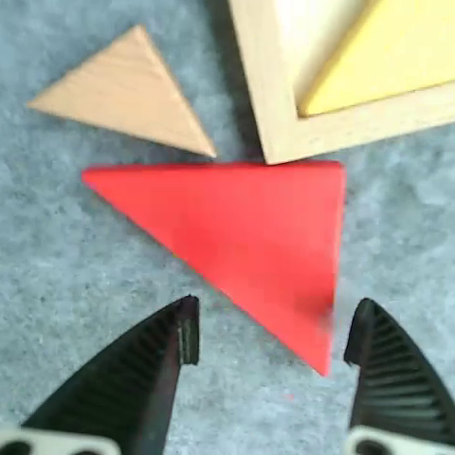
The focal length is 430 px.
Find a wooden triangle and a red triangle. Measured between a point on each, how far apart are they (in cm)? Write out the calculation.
Wooden triangle: pixel (128, 95), depth ≈ 10.2 cm
Red triangle: pixel (246, 228), depth ≈ 11.7 cm
Difference in the image plane ≈ 4.3 cm
Depth difference = 11.7 − 10.2 = 1.5 cm
Distance = √(difference in the image plane² + depth difference²) = √(4.3² + 1.5²) = 4.6 cm
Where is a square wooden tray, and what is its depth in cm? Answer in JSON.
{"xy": [389, 118], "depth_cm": 10.2}
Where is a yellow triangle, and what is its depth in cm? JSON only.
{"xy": [427, 48], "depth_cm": 9.4}
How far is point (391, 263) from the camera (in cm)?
12.9
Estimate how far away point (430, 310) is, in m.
0.136
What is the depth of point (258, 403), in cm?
15.6
